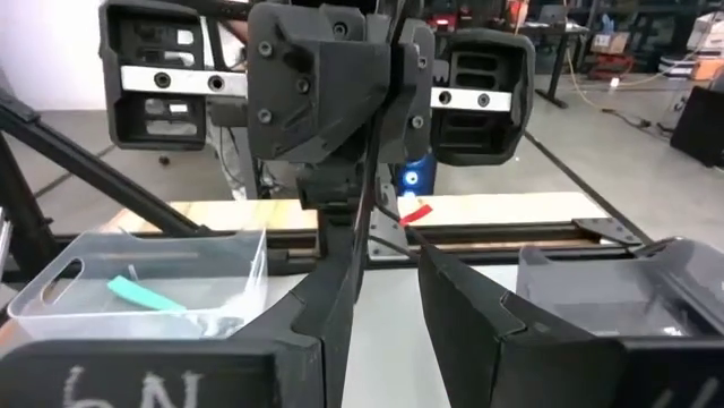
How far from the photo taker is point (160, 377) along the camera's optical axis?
0.035m

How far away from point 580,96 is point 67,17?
16.766 feet

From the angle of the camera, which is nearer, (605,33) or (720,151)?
(720,151)

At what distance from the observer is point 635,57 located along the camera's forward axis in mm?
4323

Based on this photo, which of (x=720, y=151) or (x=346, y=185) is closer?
(x=346, y=185)

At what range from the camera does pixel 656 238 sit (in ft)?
6.005

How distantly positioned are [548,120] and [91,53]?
170.11 inches

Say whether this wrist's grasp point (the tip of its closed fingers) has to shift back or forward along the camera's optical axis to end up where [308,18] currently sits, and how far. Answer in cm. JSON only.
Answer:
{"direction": "forward", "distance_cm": 2.8}

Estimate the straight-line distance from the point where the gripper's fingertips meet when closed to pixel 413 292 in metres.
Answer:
0.324

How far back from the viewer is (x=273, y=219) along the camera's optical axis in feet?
1.856

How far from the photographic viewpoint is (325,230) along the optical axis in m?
0.432

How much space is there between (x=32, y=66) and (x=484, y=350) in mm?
4797

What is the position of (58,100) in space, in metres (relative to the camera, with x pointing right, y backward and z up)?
(-3.006, -3.619, 1.008)

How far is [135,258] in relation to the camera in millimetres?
429

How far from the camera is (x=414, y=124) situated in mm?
154

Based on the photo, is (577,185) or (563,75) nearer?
(577,185)

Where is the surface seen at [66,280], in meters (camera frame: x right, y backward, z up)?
(-0.306, -0.378, -0.082)

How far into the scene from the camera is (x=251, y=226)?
1.804 ft

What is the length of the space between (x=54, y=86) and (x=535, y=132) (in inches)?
178.81

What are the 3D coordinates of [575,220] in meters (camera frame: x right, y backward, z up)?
(0.295, -0.500, -0.026)

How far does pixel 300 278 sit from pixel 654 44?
5554mm

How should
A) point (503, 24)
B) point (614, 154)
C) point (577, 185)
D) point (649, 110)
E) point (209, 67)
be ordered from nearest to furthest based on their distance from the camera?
point (209, 67) < point (577, 185) < point (614, 154) < point (503, 24) < point (649, 110)

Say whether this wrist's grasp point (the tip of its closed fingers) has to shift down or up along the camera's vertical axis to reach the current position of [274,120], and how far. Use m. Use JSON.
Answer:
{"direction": "up", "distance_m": 0.050}

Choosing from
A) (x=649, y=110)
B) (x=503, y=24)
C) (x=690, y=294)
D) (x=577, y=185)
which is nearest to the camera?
(x=690, y=294)

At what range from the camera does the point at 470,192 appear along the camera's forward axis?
2227mm

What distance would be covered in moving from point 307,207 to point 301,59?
0.285 meters

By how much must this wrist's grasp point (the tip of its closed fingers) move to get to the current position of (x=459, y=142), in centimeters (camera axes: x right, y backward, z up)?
(4.1, -8.1, 4.9)
